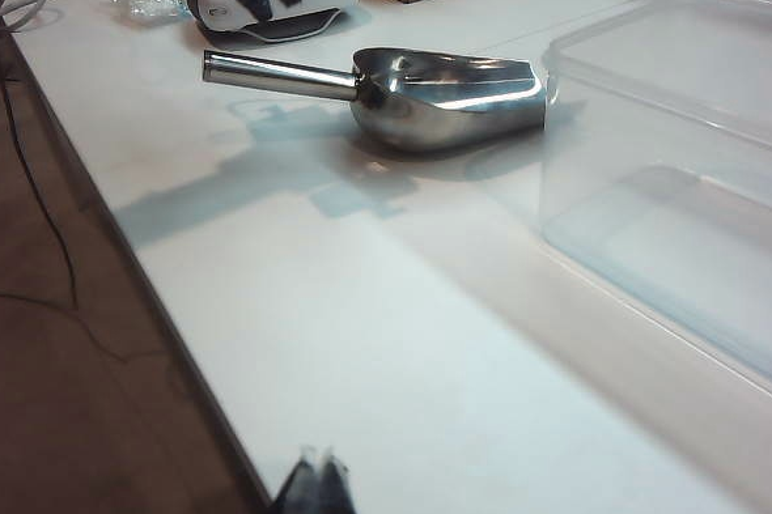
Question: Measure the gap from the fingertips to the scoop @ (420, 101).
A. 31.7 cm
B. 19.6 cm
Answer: A

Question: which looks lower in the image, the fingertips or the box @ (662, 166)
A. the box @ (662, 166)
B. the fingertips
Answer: B

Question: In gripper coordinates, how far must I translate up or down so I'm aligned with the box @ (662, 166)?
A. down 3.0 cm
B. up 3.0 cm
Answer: A

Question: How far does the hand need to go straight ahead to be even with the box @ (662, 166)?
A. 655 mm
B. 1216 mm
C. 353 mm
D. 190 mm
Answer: D

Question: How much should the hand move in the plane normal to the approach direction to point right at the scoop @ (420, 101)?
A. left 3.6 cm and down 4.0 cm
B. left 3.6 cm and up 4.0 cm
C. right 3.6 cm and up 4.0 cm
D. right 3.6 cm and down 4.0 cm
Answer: D

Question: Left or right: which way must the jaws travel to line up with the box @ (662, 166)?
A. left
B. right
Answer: B

